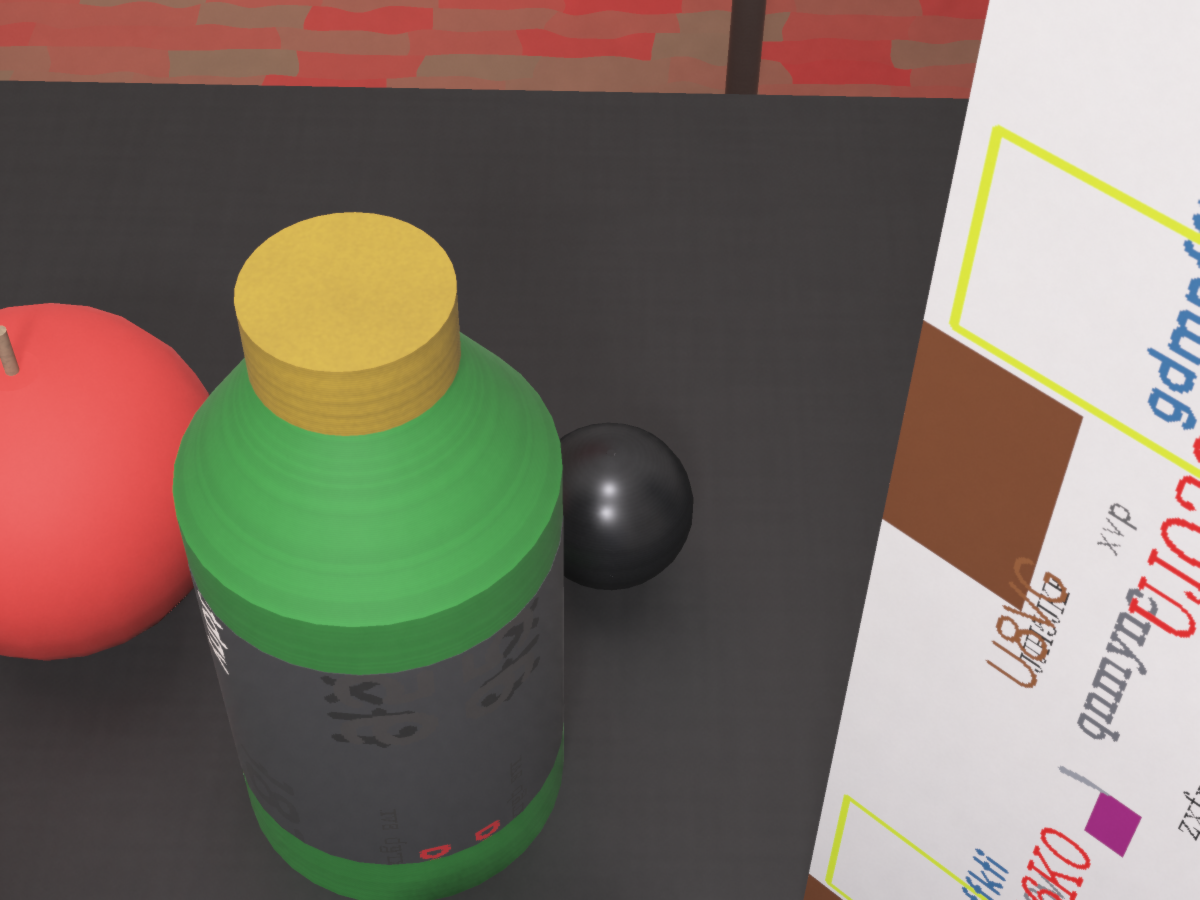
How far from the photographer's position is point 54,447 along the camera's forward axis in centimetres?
32.8

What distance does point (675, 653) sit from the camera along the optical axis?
1.219 ft

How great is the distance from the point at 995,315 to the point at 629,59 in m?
1.558

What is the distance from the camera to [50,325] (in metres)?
0.343

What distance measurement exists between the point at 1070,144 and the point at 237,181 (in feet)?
0.990

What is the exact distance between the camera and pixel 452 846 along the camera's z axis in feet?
1.067

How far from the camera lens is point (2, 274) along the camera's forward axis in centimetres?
43.4

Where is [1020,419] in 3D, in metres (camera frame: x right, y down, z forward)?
(0.047, -0.003, 0.214)

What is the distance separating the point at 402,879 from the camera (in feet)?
1.085

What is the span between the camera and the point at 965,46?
1.745 metres

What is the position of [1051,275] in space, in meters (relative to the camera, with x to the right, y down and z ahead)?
(0.046, -0.018, 0.197)

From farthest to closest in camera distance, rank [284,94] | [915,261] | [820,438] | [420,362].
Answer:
[284,94], [915,261], [820,438], [420,362]

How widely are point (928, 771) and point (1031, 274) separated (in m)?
0.097

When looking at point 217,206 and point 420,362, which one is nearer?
point 420,362

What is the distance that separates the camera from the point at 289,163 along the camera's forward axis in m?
0.459

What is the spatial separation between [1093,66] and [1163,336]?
3.0 cm

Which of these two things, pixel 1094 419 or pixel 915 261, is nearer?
pixel 1094 419

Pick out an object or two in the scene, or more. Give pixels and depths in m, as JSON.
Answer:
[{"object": "bottle", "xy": [379, 566], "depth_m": 0.268}]
